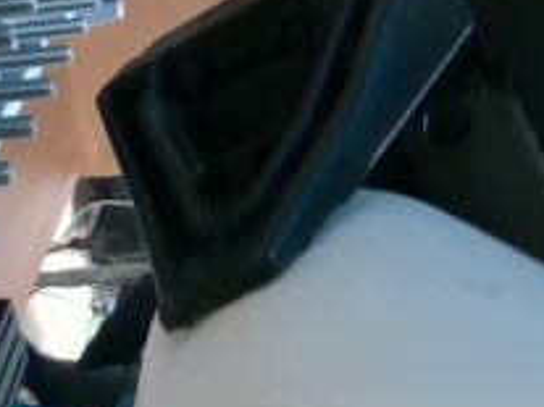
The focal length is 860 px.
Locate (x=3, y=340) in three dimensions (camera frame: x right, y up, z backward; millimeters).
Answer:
(-198, -101, -605)

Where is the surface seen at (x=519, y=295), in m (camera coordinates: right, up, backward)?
(0.023, -0.009, -0.088)

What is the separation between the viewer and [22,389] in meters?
0.657

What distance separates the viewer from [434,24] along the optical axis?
13.5cm

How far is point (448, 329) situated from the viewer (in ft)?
0.272

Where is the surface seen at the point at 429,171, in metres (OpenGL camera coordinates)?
(0.027, 0.005, -0.166)

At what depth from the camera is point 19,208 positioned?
721mm

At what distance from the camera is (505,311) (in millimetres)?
86

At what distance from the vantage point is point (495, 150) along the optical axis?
16.3 cm

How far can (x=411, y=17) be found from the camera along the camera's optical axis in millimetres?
130

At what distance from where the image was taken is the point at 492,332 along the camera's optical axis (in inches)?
3.23

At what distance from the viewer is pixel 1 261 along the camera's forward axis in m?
0.664
